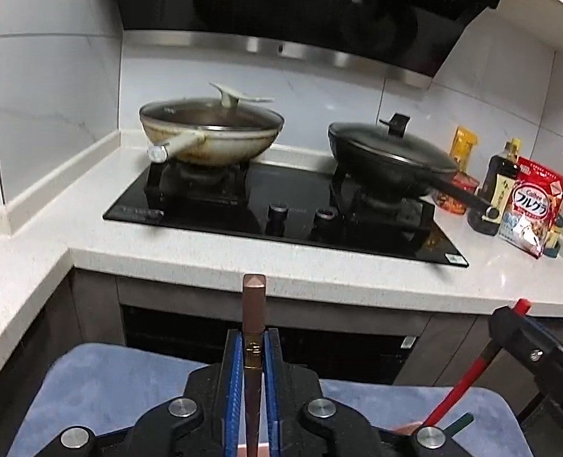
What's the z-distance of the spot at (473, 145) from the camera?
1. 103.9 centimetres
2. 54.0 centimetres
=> 1
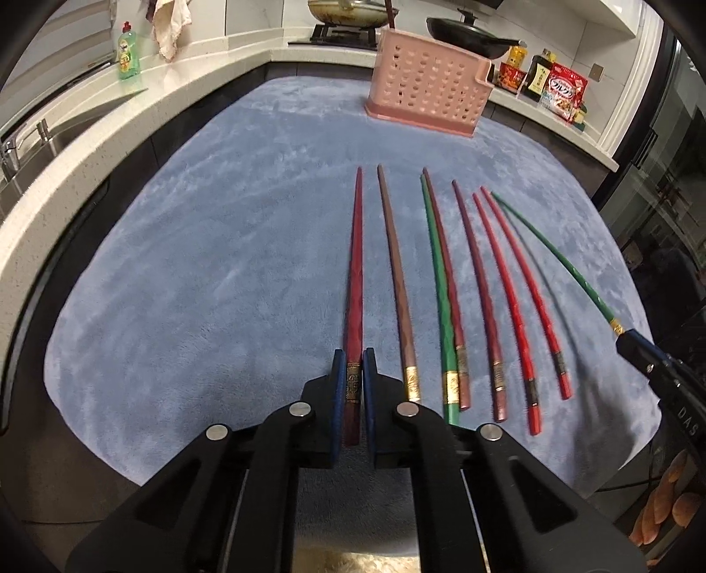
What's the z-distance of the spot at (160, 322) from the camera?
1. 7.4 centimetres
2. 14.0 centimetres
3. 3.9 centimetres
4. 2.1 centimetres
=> 2
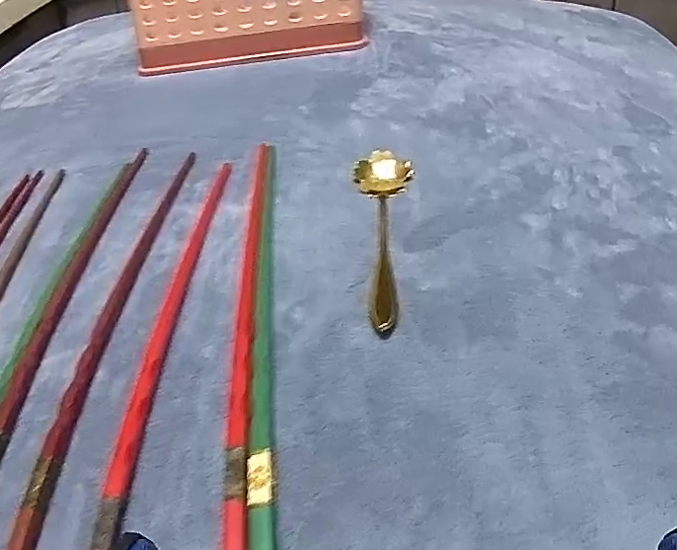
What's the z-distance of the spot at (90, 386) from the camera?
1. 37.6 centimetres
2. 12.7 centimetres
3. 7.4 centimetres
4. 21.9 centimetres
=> 4
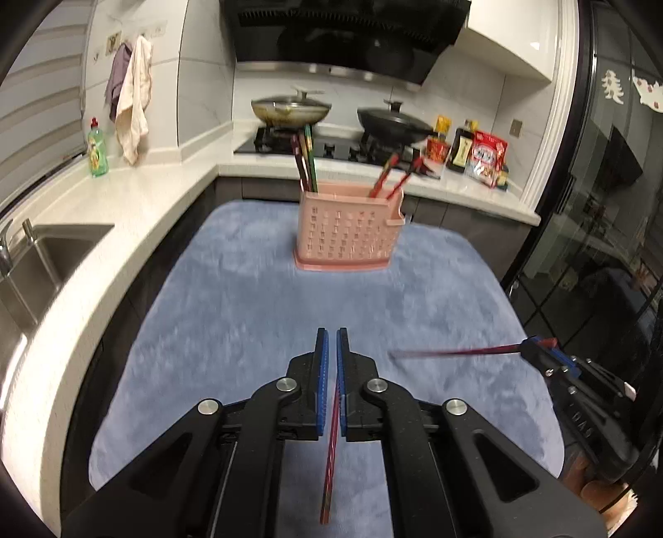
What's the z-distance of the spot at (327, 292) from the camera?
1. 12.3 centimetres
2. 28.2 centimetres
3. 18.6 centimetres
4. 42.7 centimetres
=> 4
